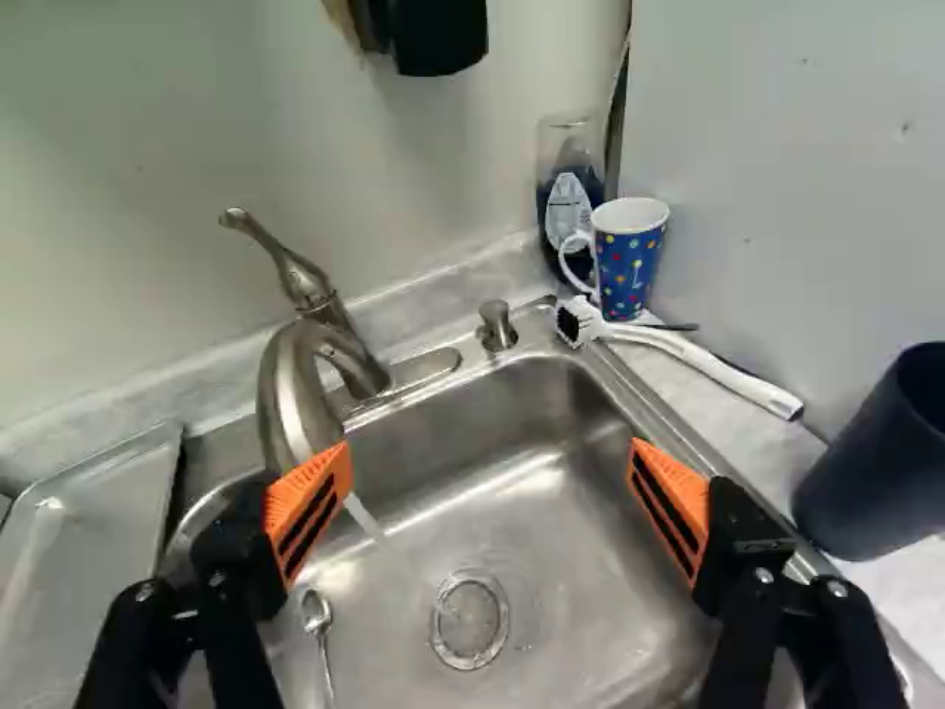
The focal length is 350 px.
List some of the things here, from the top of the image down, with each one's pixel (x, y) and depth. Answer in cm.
- black object: [424, 37]; 29.0 cm
- dish soap bottle: [569, 170]; 44.9 cm
- blue polka dot mug: [629, 232]; 39.8 cm
- white dish brush: [578, 322]; 45.6 cm
- metal faucet: [296, 420]; 22.3 cm
- stainless steel sink: [517, 566]; 51.0 cm
- metal spoon: [316, 613]; 49.1 cm
- sink drain: [470, 618]; 48.0 cm

